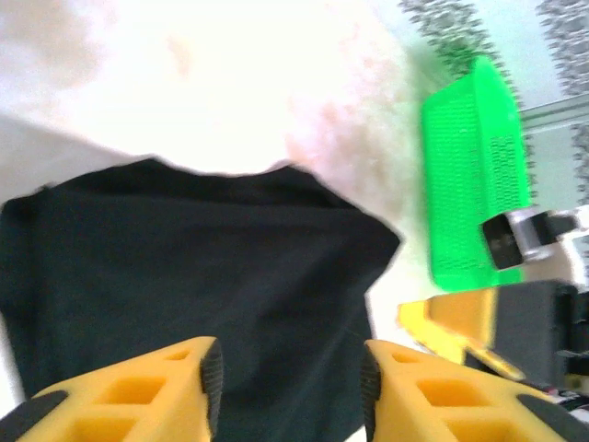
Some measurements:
How far into the scene is the point at column 555, row 334, counting from the camera?
19.9 cm
Estimate the extra distance from the camera to the point at column 468, row 191 compared with the point at column 104, row 259.
27.9 cm
Could you tell me how far apart the point at column 129, row 266 and the point at column 555, row 334 really are?
24.1 cm
Kindly provide the distance between the point at column 560, row 39 and the point at column 407, row 104.
23.2 cm
